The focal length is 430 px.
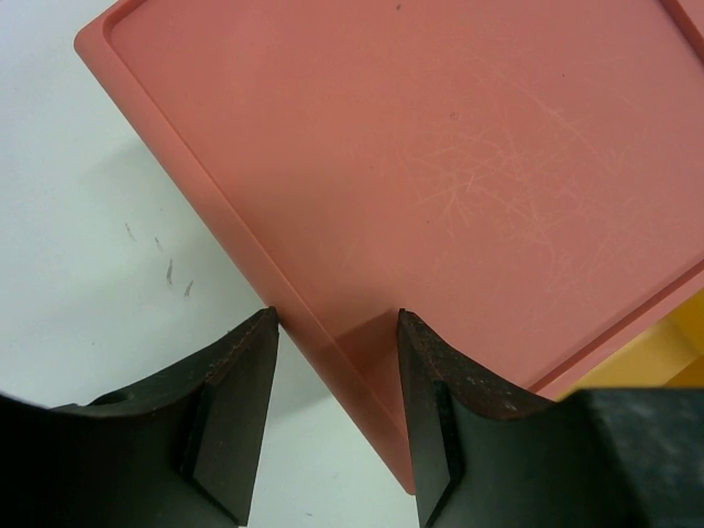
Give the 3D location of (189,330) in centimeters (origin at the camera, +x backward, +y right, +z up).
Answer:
(-29.8, -11.6, -4.6)

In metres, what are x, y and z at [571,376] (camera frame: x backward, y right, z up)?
(-0.152, 0.077, -0.040)

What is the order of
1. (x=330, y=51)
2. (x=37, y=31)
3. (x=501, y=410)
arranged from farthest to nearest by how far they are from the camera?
(x=37, y=31) → (x=330, y=51) → (x=501, y=410)

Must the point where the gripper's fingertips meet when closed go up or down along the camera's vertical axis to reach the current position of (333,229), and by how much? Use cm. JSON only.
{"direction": "up", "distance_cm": 3.1}

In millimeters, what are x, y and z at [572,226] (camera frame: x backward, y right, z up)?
(-151, 76, 14)

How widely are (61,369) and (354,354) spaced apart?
0.258 meters

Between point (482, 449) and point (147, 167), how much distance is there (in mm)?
302

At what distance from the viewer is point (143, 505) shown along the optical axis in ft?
0.203

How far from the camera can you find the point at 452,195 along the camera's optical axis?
151 mm

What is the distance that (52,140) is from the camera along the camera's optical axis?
292mm

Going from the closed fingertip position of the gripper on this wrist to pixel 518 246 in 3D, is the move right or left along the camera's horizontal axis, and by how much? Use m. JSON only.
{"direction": "right", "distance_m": 0.064}

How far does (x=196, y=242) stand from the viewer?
296mm

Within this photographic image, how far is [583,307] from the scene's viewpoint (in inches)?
6.01

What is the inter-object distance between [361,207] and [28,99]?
0.281m

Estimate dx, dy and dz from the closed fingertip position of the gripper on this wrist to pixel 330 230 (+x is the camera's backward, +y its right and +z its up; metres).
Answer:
(-0.001, -0.002, 0.030)

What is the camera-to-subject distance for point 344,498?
11.98 inches

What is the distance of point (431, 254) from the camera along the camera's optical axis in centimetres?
15.2

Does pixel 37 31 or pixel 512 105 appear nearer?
pixel 512 105

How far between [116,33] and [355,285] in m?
0.118

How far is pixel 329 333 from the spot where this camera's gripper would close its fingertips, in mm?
6

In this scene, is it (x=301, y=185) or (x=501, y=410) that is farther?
(x=301, y=185)

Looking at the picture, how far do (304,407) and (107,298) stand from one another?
0.157 meters

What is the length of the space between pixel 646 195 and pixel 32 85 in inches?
14.34

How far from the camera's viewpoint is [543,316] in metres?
0.153

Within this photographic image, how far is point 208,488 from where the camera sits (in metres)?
0.081

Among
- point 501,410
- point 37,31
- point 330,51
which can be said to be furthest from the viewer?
point 37,31

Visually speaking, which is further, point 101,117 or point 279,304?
point 101,117
